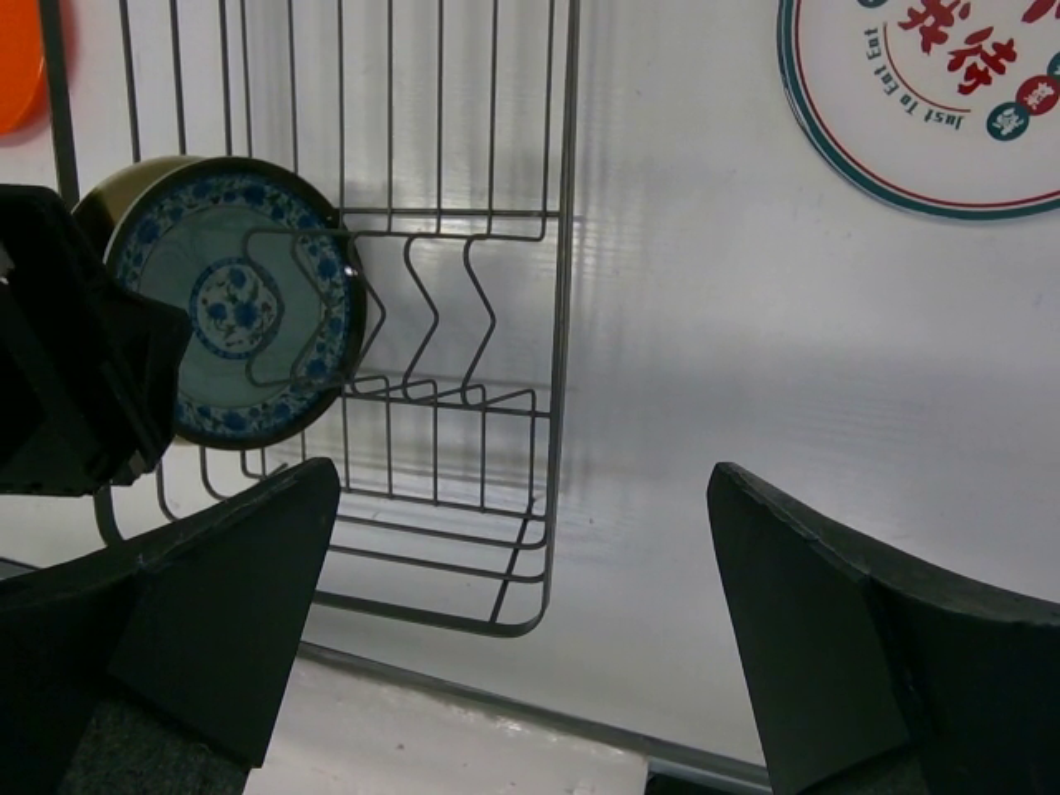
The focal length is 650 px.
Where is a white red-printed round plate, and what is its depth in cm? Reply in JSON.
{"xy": [925, 98], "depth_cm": 29.9}
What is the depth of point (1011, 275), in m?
0.313
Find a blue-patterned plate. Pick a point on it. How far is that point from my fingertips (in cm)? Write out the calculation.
Where the fingertips would meet: at (519, 476), depth ≈ 14.9 cm
Blue-patterned plate: at (277, 313), depth ≈ 35.3 cm
Ahead = object depth - fingertip depth = 35.3 - 14.9 = 20.4 cm
Right of the fingertips ≈ -14.0 cm
Down from the fingertips ≈ -6.2 cm
Total distance = sqrt(ahead^2 + right^2 + down^2) = sqrt(20.4^2 + (-14.0)^2 + (-6.2)^2) = 25.5 cm
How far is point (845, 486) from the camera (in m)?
0.352
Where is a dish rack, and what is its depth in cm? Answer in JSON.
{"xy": [428, 115], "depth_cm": 36.8}
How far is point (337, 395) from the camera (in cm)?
39.4
